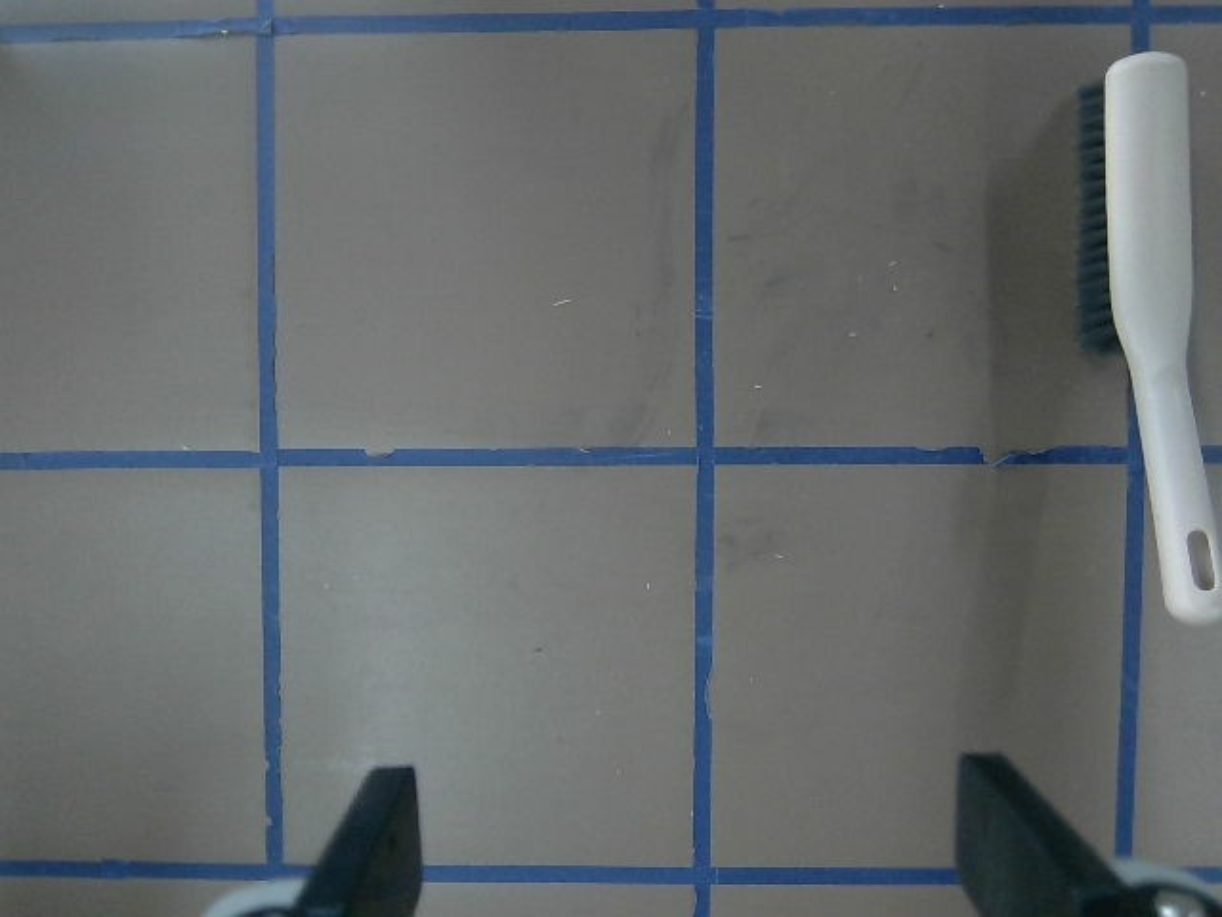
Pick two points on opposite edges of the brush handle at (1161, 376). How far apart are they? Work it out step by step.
Real size ≈ 27.1 cm
Edges: (1139, 54), (1179, 618)
Apparent size = √((1179 - 1139)² + (618 - 54)²) = 565 px
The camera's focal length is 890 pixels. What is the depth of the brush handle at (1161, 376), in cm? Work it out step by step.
Distance = focal length × real size / apparent size = 890 × 27.1 / 565 = 42.7 cm
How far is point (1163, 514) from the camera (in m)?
0.416
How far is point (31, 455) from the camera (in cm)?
50.2
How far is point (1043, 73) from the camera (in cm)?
47.9
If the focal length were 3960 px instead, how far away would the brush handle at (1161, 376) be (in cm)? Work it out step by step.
Distance = focal length × real size / apparent size = 3960 × 27.1 / 565 = 189.9 cm
